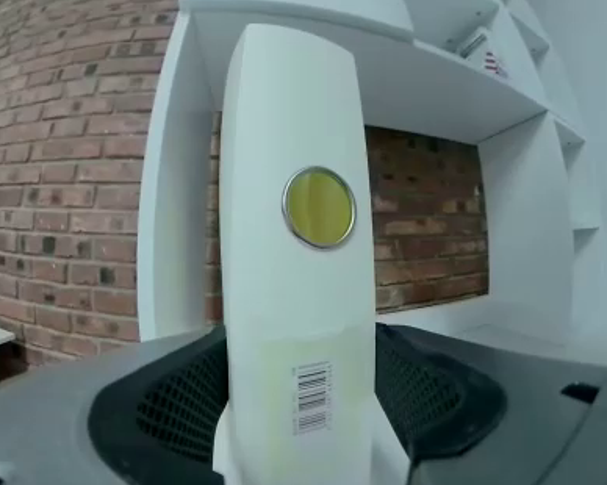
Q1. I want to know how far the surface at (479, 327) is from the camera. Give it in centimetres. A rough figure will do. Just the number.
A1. 52

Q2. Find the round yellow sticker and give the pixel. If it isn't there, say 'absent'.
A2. (321, 205)

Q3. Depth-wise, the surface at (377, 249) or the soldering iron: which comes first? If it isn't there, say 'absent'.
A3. absent

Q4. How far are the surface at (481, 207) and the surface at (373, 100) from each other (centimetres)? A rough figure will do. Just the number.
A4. 52

